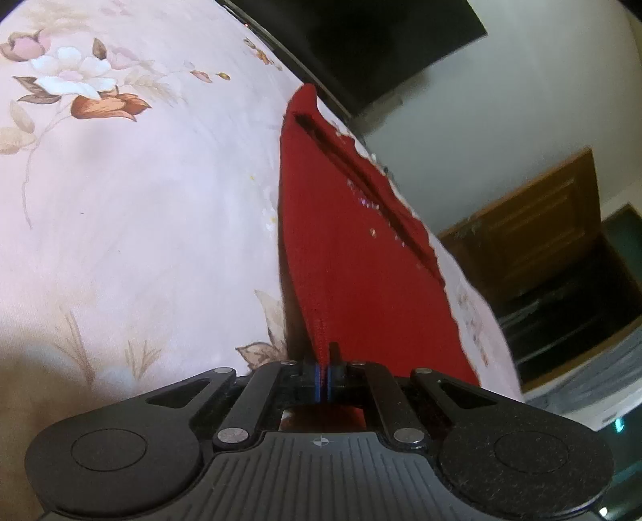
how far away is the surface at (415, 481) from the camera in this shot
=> The camera is 4.6 cm from the surface at (415, 481).
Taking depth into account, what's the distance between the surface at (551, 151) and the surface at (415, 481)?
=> The distance is about 198.8 cm.
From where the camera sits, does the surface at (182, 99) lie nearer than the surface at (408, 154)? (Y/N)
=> Y
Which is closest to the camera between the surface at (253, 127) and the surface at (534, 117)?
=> The surface at (253, 127), I think.
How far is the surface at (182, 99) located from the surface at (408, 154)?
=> I'd say 146.7 cm.
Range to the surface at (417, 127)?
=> 129.4 cm, roughly.
